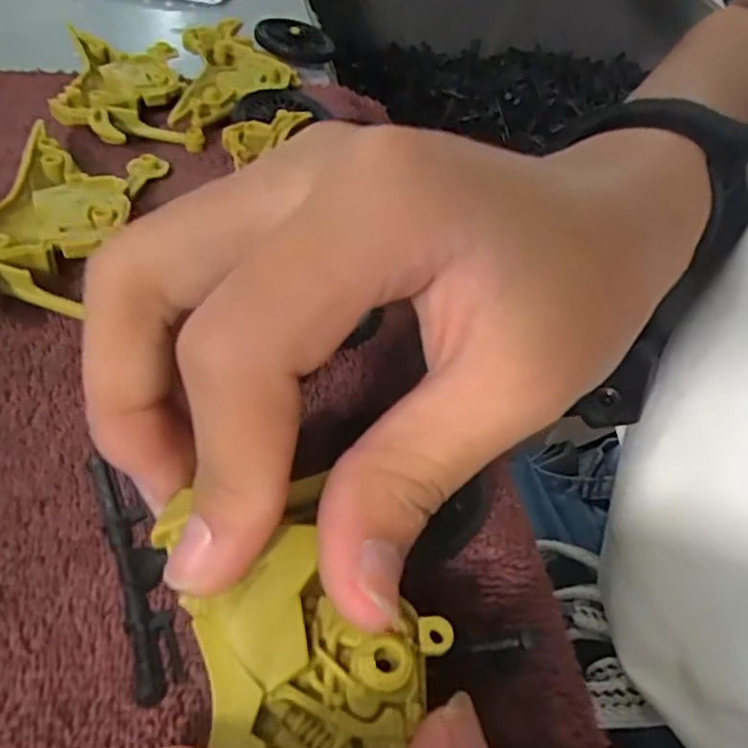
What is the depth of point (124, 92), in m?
0.258
